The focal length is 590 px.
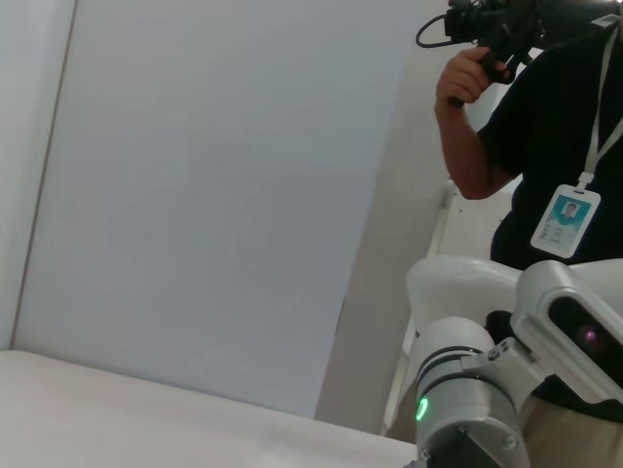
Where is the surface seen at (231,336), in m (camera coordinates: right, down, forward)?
(-0.097, 0.132, 0.778)

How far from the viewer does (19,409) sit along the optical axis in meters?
0.659

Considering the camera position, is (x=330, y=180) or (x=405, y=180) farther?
(x=405, y=180)

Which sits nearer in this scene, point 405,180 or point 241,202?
point 241,202

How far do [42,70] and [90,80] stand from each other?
56mm

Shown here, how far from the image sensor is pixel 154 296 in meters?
0.770

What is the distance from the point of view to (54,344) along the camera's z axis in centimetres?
78.8

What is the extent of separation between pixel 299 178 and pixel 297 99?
0.314 ft

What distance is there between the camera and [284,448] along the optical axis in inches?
28.02

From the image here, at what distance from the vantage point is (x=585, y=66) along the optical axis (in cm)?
73.2

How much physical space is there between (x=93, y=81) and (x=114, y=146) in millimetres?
80

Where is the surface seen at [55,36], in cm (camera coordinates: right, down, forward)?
(-28.7, -23.1, 69.1)

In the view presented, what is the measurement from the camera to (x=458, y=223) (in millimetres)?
1427

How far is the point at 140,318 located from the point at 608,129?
61.8cm

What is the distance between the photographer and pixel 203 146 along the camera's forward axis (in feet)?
2.409

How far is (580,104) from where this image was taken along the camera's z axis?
2.388 ft

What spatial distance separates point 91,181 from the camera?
742mm

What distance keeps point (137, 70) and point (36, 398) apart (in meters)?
0.403

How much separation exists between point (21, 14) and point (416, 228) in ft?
3.075

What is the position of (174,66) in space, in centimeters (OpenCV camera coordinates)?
(-15.7, -20.5, 72.0)

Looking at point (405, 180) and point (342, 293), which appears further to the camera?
point (405, 180)
